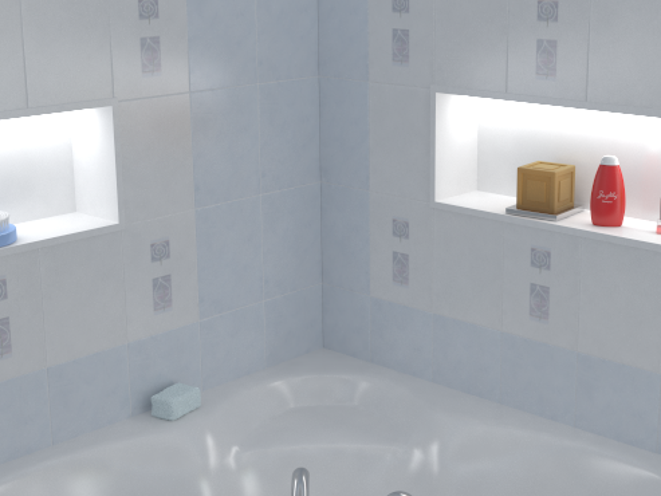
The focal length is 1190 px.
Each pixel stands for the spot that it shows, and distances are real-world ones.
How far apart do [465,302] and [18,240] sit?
1.25 meters

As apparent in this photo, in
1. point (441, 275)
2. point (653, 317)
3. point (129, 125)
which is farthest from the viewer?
point (441, 275)

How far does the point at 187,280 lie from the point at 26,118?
64cm

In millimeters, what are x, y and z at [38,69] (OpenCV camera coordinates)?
(-720, -443, 2970)

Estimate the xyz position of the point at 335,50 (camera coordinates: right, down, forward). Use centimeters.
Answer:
(2, -60, 359)

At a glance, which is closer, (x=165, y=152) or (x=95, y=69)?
(x=95, y=69)

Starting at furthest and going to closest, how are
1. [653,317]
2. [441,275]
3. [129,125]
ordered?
[441,275]
[129,125]
[653,317]

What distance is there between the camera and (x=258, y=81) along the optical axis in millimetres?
3492

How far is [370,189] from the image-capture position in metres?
3.60

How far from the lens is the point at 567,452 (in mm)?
3155

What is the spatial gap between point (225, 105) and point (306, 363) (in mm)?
871

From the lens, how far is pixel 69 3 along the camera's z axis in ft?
9.84

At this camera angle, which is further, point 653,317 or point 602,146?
point 602,146

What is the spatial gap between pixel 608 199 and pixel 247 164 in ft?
3.52

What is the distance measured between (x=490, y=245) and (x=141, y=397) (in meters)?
1.07

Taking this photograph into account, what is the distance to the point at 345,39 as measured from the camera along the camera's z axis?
11.7 feet

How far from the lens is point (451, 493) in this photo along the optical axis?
3245 millimetres

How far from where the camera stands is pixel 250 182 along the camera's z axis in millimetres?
3538

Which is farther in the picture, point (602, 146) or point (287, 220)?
point (287, 220)

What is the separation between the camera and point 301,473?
2.55m

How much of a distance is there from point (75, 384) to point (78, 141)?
66 centimetres

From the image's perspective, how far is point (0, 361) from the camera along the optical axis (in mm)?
3044

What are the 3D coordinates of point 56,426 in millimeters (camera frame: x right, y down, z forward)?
(-719, 471, 3200)
